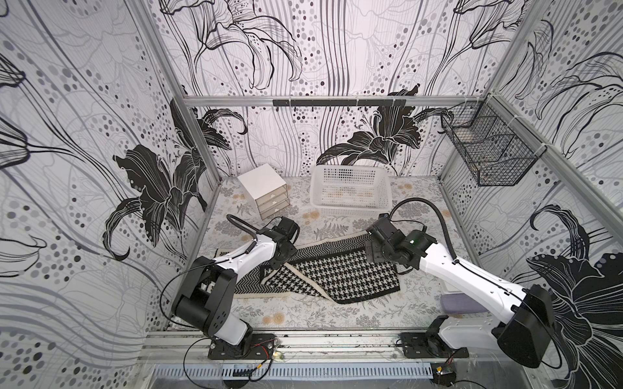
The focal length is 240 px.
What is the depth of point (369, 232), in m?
0.641
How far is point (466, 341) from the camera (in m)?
0.566
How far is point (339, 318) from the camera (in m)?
0.809
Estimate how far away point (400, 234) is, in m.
0.616
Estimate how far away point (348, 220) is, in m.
1.068
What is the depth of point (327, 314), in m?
0.818
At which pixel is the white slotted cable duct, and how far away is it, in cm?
(409, 370), 71.2 cm
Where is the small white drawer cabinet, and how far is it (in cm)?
(269, 193), 99.8 cm
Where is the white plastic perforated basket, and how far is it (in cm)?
(337, 190), 116.8 cm
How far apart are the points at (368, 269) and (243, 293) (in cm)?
47.0
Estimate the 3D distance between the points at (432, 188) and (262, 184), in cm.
83.2
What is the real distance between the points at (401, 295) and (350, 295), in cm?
18.4
